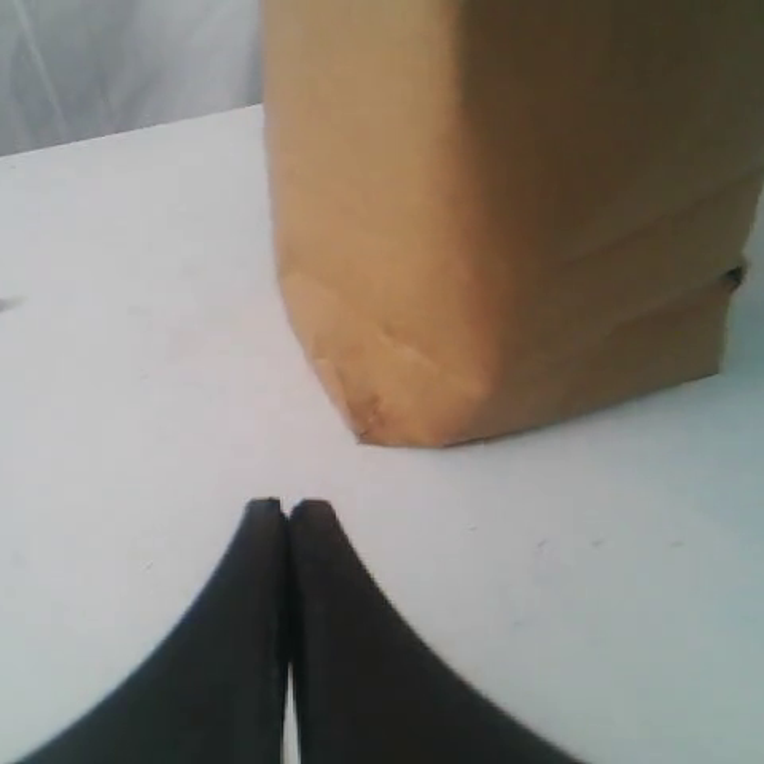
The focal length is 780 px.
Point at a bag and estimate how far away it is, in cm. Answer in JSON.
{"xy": [514, 183], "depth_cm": 28.7}
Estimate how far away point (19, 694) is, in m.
0.322
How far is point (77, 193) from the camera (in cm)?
62.9
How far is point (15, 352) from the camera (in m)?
0.489
